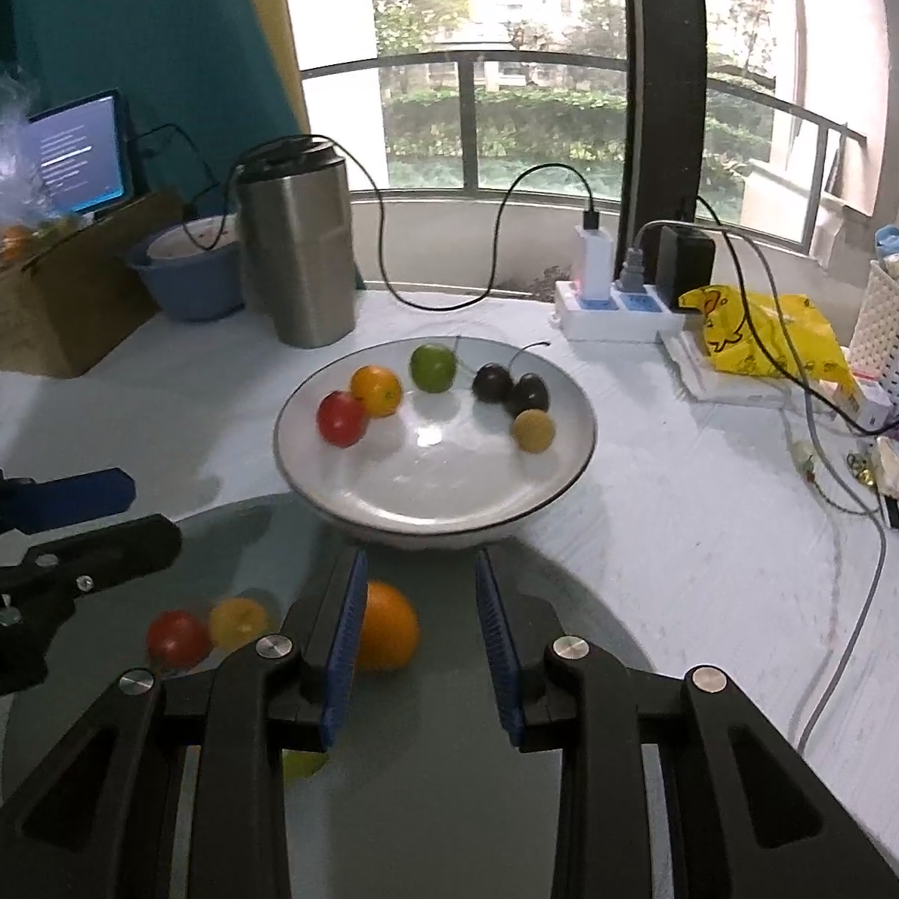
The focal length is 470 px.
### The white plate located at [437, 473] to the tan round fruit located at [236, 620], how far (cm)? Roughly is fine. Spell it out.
Thirteen centimetres.

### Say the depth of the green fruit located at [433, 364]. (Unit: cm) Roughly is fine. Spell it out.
Thirty centimetres.

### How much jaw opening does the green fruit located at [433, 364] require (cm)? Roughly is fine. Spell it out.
Three centimetres.

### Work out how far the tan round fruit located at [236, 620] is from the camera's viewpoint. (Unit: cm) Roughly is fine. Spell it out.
Seventeen centimetres.

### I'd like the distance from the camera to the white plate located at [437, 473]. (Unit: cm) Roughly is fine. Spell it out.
Twenty-six centimetres.

